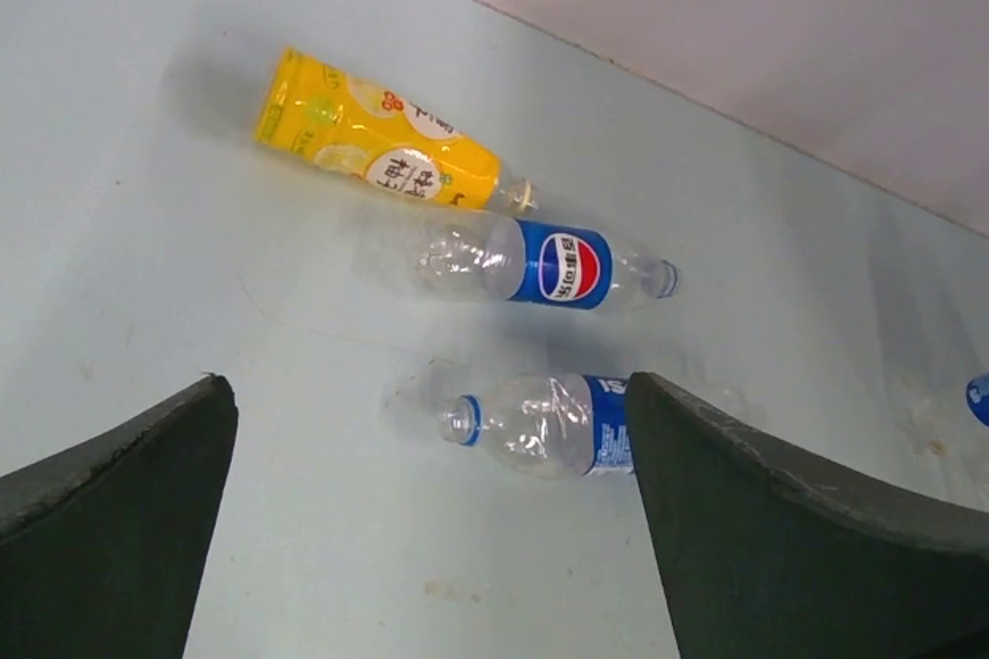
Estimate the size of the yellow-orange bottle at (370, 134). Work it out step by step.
True span ≈ 20.8 cm
Endpoints: (268, 92), (535, 203)
Span in the image = √((535 − 268)² + (203 − 92)²) = 289 px
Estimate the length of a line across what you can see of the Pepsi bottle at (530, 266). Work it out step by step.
True span ≈ 5.5 cm
Endpoints: (528, 300), (535, 221)
Span in the image = √((535 − 528)² + (300 − 221)²) = 79 px
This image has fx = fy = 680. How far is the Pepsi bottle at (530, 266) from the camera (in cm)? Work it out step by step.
Depth = focal length × true span ÷ span in the image = 680 × 5.5 ÷ 79 = 47.3 cm
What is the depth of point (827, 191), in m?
0.754
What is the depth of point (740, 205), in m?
0.675
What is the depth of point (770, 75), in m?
0.713
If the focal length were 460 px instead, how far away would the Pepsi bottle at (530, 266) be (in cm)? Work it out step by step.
Depth = focal length × true span ÷ span in the image = 460 × 5.5 ÷ 79 = 32.0 cm
